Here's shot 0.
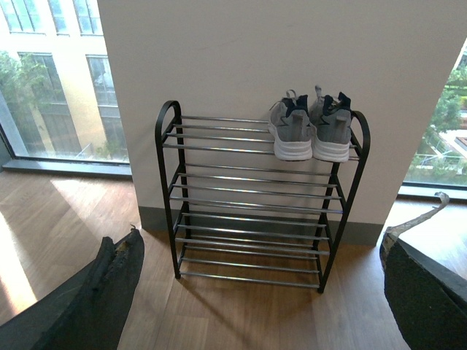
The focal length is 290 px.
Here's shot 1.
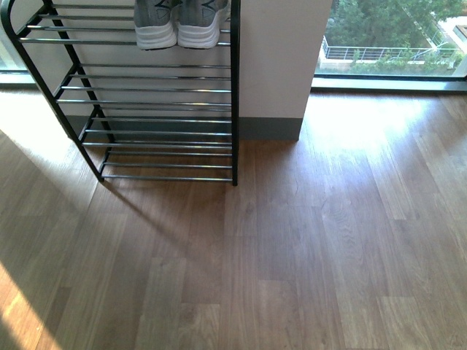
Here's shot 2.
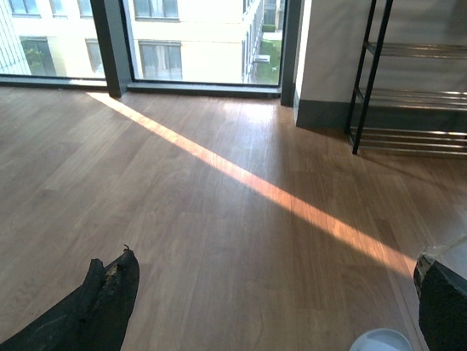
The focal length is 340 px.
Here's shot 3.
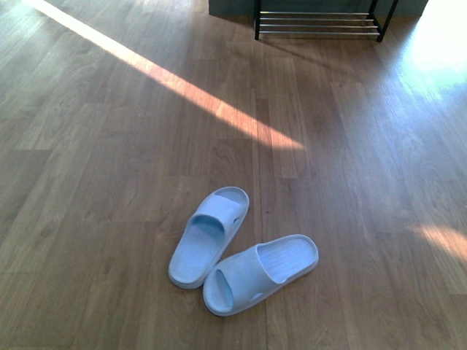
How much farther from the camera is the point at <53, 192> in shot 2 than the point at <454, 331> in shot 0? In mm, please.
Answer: 920 mm
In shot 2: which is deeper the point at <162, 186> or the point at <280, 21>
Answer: the point at <280, 21>
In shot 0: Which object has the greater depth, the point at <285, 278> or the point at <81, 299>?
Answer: the point at <285, 278>
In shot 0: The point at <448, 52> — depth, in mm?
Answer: 659 mm
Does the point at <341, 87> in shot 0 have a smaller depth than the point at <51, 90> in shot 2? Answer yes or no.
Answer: yes
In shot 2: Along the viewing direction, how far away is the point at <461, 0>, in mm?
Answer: 1072 mm
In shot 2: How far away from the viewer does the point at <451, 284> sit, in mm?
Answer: 81 mm
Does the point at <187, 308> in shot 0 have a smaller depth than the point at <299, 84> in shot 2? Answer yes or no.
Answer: yes
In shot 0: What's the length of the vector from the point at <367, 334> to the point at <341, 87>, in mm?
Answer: 667 mm
